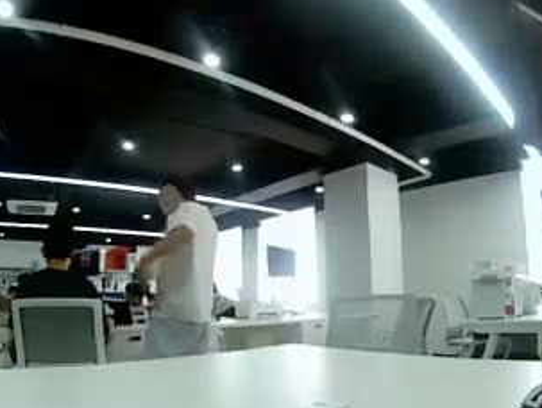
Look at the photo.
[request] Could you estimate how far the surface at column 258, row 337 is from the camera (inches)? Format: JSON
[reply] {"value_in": 115.9}
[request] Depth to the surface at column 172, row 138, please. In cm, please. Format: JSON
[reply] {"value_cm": 417.4}
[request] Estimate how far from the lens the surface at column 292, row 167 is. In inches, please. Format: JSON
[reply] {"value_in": 201.4}
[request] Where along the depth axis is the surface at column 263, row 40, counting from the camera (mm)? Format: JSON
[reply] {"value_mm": 2810}
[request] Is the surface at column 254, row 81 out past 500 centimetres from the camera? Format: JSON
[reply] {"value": false}
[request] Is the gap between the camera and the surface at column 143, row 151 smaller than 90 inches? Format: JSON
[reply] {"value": false}
